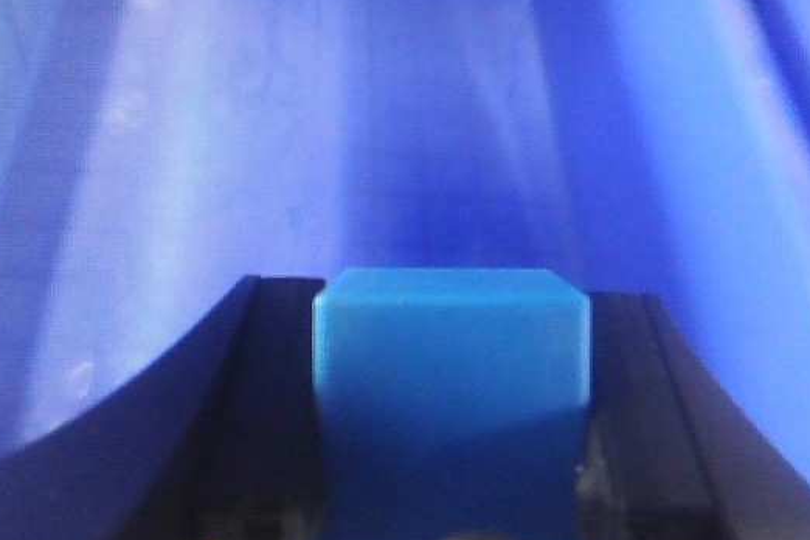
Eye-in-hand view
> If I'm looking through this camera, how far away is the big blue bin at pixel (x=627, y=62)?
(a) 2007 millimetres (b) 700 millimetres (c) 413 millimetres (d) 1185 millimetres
c
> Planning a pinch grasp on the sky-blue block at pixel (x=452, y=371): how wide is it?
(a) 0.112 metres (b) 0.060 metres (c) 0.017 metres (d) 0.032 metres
d
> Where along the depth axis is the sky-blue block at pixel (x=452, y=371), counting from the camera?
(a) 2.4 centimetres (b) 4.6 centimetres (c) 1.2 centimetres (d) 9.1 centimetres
d
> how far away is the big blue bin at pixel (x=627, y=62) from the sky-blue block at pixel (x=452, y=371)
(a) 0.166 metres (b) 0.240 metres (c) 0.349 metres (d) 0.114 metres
c
